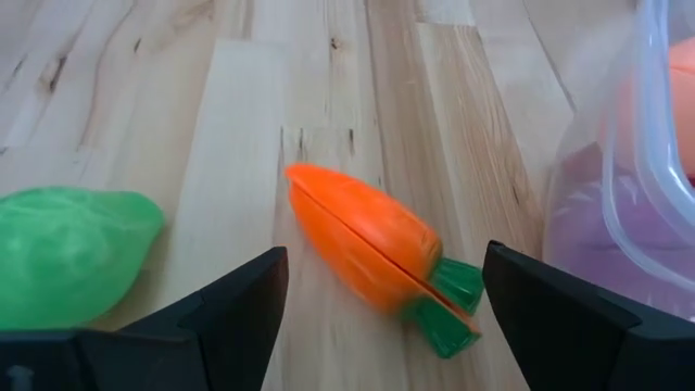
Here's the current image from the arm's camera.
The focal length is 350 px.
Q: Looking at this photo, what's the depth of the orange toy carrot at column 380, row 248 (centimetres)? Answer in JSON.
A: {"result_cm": 12.2}
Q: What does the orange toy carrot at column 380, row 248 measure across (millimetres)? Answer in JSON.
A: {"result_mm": 35}
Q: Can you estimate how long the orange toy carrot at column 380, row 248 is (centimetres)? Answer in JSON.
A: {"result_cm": 8.8}
